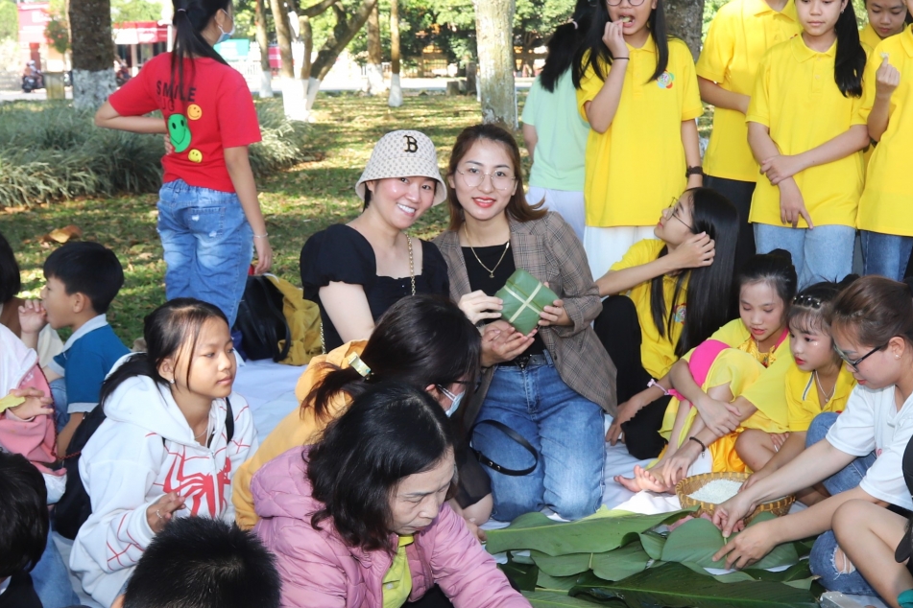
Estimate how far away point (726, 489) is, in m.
3.56
